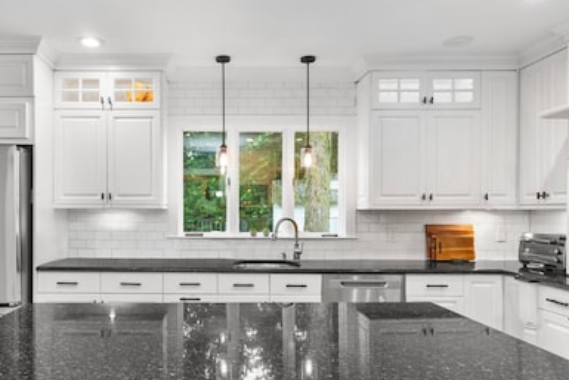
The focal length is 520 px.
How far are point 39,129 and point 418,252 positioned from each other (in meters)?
3.28

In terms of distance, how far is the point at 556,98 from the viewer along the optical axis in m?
4.02

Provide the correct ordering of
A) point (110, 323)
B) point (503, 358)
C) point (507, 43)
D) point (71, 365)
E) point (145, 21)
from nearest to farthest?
point (71, 365)
point (503, 358)
point (110, 323)
point (145, 21)
point (507, 43)

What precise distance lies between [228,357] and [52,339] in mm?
596

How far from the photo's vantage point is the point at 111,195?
4040mm

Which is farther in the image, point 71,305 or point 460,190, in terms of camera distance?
point 460,190

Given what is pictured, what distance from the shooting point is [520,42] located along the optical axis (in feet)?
13.5

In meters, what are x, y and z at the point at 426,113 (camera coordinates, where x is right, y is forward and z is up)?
(1.10, 4.36, 0.60)

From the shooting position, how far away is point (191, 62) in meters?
4.34

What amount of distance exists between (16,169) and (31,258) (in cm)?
65

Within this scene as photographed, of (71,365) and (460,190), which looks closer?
(71,365)

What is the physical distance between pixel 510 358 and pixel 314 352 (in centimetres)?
52

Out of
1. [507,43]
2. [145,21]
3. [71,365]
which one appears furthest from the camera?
[507,43]

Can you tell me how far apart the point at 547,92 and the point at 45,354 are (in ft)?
12.9

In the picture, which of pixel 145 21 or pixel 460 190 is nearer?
pixel 145 21

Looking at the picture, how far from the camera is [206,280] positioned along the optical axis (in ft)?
12.4

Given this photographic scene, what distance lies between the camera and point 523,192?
4326mm

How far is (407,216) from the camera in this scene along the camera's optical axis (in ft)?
15.4

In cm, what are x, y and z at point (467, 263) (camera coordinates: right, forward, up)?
(145, 437, -61)

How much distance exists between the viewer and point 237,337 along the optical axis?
1628 mm

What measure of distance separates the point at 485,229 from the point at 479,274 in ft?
2.78

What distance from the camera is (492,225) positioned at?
4.70 m

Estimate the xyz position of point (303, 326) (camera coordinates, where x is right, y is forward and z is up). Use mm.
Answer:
(65, 1846, -488)
